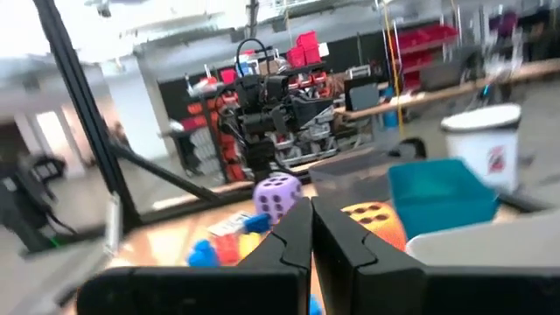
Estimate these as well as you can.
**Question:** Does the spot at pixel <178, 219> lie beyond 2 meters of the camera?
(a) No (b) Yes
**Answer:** (a) No

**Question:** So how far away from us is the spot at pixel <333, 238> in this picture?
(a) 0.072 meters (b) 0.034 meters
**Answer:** (a) 0.072 meters

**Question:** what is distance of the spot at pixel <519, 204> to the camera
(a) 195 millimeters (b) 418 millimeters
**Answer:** (b) 418 millimeters

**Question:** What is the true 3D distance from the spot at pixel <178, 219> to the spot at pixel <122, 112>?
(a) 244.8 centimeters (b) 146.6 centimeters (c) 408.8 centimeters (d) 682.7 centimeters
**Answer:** (c) 408.8 centimeters

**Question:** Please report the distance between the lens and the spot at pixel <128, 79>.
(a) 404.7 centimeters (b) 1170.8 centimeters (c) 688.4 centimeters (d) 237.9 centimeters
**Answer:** (a) 404.7 centimeters

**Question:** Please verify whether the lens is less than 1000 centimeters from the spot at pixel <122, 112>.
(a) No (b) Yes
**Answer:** (b) Yes

